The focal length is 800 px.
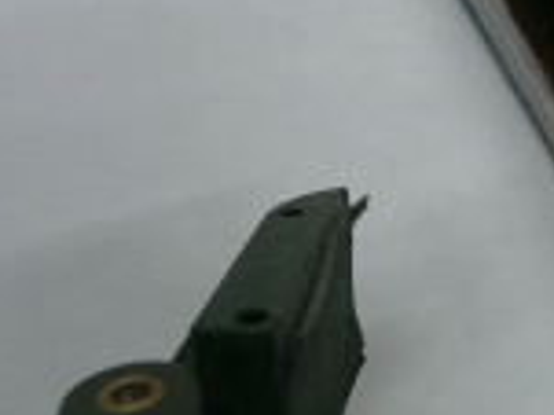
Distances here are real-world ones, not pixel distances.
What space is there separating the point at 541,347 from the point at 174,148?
0.249ft

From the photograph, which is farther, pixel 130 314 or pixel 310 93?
pixel 310 93

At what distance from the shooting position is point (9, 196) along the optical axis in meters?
0.136

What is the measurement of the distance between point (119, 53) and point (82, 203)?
0.032 metres

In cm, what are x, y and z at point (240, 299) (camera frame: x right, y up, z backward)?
(-0.3, -0.9, -7.7)

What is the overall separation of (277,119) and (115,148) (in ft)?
0.097

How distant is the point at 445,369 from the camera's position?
13.8 cm

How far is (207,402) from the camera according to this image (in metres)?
0.074

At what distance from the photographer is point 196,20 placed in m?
0.162

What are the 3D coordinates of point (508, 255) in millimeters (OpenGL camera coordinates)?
(46, -10, -153)

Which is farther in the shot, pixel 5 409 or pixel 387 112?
pixel 387 112

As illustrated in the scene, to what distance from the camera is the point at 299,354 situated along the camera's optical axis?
0.076 metres

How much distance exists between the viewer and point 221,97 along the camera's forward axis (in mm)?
154

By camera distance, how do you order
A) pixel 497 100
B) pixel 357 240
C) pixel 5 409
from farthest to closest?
pixel 497 100 → pixel 357 240 → pixel 5 409

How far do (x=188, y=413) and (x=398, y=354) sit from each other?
7.5 centimetres

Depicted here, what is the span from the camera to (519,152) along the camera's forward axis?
167mm

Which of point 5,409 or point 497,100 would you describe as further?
point 497,100

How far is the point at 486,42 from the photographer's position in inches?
7.13

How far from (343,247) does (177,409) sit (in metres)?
0.034

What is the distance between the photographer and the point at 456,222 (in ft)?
0.504

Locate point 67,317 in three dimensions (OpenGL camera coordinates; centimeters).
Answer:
(-3.0, -1.6, -12.8)

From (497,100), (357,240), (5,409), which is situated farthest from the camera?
(497,100)

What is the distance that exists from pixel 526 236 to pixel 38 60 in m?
0.095
